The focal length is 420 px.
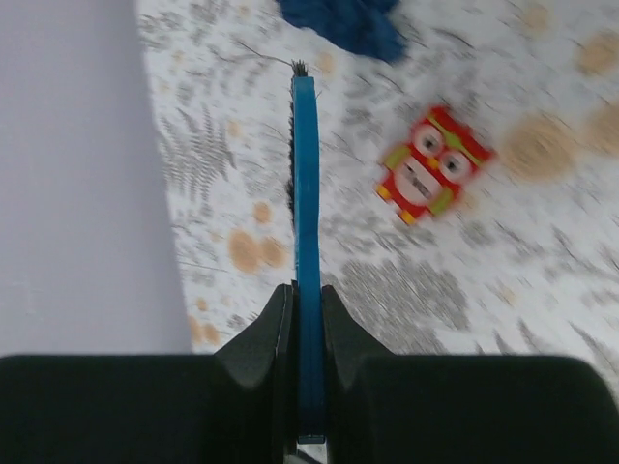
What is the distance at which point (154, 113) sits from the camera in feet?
1.49

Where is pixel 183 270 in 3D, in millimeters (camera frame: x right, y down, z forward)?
(-152, 46, 504)

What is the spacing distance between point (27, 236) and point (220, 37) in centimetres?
27.3

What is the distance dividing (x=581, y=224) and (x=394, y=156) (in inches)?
4.59

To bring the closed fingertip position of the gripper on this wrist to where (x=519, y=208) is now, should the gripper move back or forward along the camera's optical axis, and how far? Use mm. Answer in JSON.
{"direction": "forward", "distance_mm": 101}

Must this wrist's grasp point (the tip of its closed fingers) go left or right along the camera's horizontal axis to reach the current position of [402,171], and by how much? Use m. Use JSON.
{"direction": "right", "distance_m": 0.061}

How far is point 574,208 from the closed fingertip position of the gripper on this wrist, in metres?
0.17

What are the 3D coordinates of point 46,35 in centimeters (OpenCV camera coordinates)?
(-25.6, -19.2, 40.7)

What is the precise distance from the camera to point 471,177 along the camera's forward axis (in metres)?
0.26

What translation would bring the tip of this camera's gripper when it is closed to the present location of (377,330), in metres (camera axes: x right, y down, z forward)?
(0.056, 0.061, 0.194)

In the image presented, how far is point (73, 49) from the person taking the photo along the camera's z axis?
1.402 feet

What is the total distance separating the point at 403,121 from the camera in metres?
0.28

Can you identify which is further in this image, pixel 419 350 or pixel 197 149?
pixel 197 149

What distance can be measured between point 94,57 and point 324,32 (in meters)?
0.29

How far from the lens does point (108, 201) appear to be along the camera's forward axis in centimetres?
47.6

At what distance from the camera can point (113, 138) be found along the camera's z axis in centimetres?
47.1

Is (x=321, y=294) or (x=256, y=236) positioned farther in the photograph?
(x=256, y=236)

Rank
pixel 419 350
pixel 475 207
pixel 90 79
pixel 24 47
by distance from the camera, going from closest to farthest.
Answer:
pixel 475 207 → pixel 419 350 → pixel 24 47 → pixel 90 79

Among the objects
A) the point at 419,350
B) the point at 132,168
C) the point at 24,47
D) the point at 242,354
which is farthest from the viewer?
the point at 132,168

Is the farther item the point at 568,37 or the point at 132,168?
the point at 132,168

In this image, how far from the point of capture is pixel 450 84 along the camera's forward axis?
25.6 cm

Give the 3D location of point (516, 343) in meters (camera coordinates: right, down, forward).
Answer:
(0.139, 0.075, 0.274)

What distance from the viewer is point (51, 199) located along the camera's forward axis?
429 mm

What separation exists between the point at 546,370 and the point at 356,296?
12.56 inches

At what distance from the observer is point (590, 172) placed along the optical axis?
0.22m

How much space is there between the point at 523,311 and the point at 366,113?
0.17 metres

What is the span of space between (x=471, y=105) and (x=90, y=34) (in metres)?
0.40
